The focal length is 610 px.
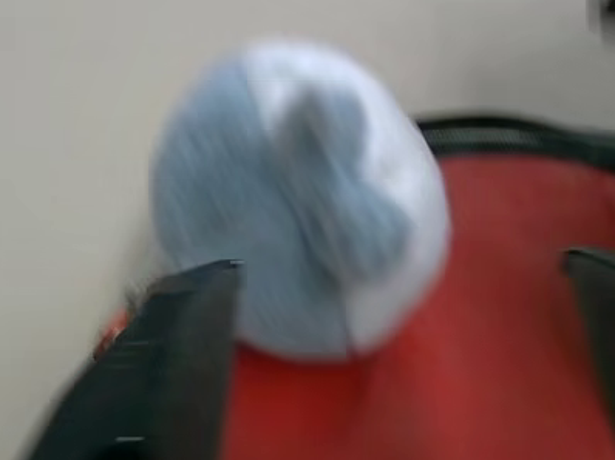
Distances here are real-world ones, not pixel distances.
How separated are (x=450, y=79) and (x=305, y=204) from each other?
137 millimetres

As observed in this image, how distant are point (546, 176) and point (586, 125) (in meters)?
0.042

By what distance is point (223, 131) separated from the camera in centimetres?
13.9

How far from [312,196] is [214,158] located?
0.026m

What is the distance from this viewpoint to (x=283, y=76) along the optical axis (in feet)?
0.457

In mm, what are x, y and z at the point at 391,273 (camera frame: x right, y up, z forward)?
(19, -10, 136)

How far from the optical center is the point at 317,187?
5.05 inches

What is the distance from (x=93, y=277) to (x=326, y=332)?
100 mm

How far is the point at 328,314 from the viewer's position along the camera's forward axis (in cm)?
14.2

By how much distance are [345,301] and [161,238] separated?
48 millimetres

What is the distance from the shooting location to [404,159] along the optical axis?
138 mm

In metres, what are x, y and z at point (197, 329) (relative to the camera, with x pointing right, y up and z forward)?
(-0.014, -0.013, 0.079)

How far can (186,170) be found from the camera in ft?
0.472

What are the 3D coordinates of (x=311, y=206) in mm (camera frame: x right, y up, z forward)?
(1, 5, 130)

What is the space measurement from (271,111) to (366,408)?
0.082 metres

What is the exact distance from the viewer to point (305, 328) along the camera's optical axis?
0.146 metres

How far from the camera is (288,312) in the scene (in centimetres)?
14.4

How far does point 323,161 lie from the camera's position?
127 millimetres
